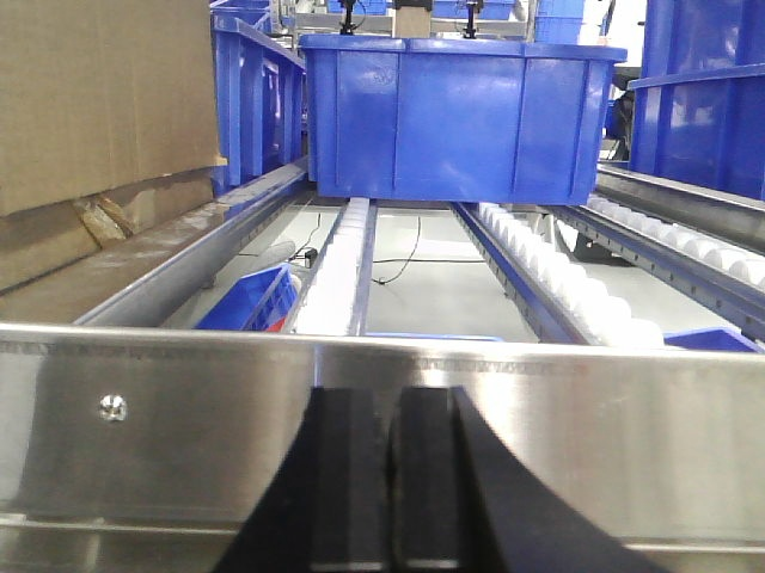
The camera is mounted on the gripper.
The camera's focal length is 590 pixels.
Is the blue bin at [456, 108] more than 400 mm in width?
(1) Yes (2) No

(2) No

distance from camera to the white roller tracks at [563, 281]?
(1) 1666 mm (2) 805 mm (3) 389 mm

(3) 389 mm

Which one's nearer, the blue bin at [456, 108] or the carton at [96, 108]?
(1) the carton (2) the blue bin

(1) the carton

What is the depth value of the rail at [179, 418]?
(1) 416 mm (2) 292 mm (3) 592 mm (4) 205 mm

(4) 205 mm

Estimate the actual length of the blue bin at [456, 108].
(1) 34 mm (2) 341 mm (3) 159 mm (4) 74 mm

(2) 341 mm

